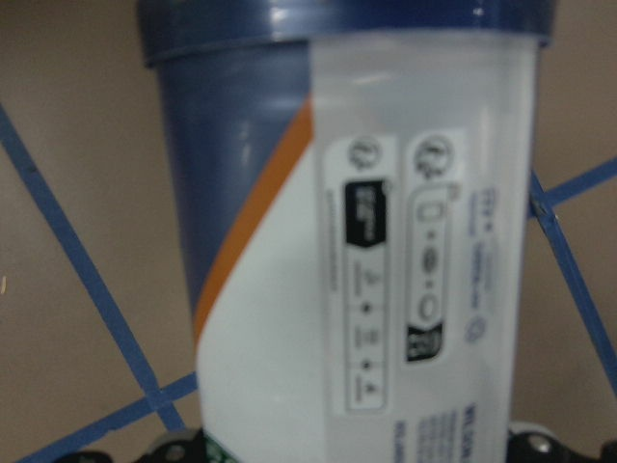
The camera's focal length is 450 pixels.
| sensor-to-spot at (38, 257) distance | 9.3 inches |
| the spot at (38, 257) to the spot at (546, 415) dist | 11.8 inches |
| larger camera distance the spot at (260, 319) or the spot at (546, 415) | the spot at (546, 415) |
